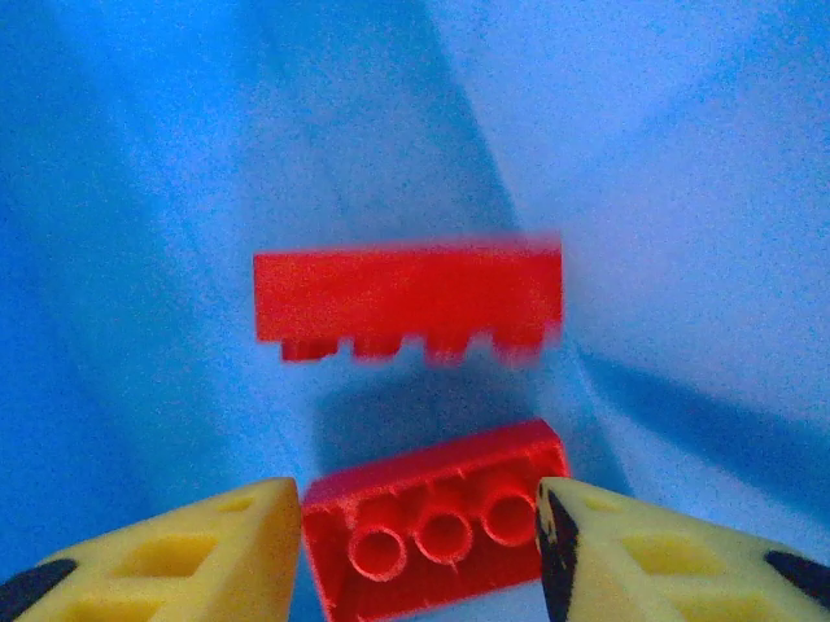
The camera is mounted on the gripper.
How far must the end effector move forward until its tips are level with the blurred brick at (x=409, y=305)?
2.6 centimetres.
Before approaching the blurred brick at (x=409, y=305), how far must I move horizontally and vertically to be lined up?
Left 0.2 centimetres, up 2.8 centimetres.
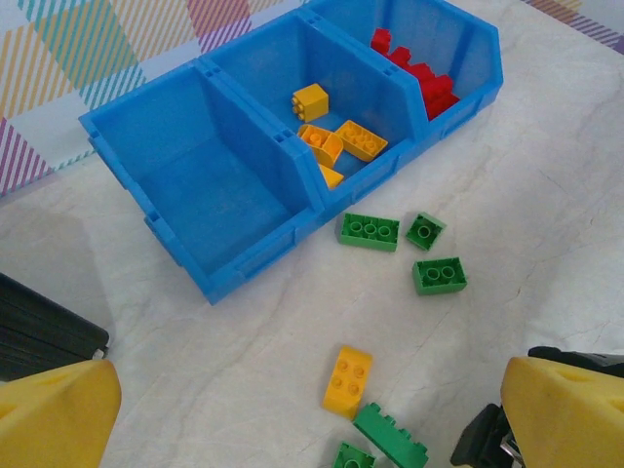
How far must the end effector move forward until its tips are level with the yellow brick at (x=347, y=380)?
19.0 centimetres.
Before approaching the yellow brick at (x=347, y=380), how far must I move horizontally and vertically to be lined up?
Right 3.8 centimetres, down 20.3 centimetres.
